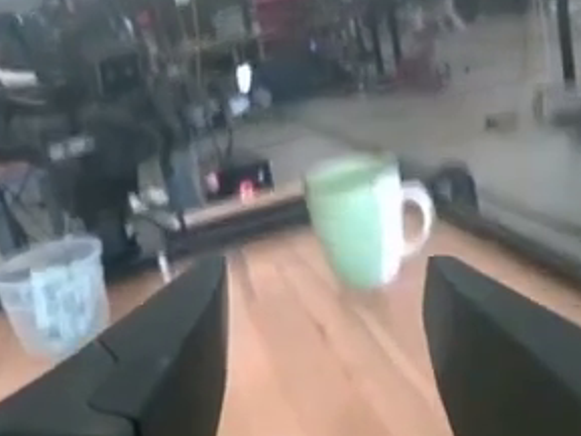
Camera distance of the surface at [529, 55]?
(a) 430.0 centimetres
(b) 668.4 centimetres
a
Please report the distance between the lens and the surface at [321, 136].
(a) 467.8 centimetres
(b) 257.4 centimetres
a
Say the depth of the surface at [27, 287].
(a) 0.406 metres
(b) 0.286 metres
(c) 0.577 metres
c
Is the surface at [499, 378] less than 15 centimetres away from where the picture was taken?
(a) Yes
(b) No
a
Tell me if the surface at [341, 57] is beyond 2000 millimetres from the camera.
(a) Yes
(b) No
a
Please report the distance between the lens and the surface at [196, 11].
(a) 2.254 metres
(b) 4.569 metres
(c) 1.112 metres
b
